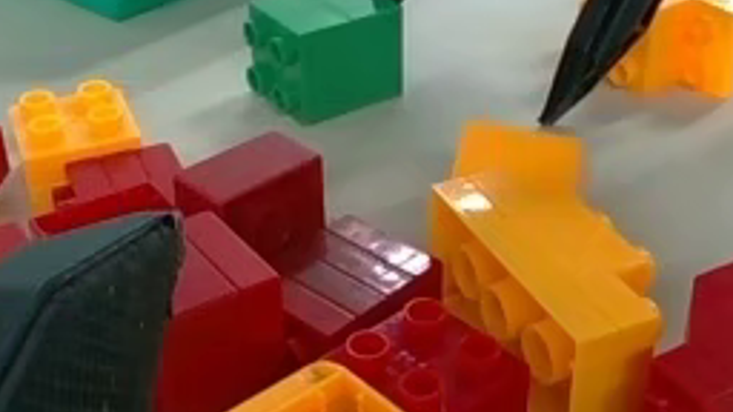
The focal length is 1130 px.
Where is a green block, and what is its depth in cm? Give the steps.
Position in the image: (327, 38)
Edges: (251, 69), (401, 32)
Size in the image = √((401 - 251)² + (69 - 32)²) = 154 px
Physical size ≈ 4.9 cm
Distance = focal length × physical size / size in the image = 1130 × 4.9 / 154 = 36.0 cm
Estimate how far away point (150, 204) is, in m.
0.265
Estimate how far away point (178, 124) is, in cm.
35.1
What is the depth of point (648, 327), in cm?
22.3
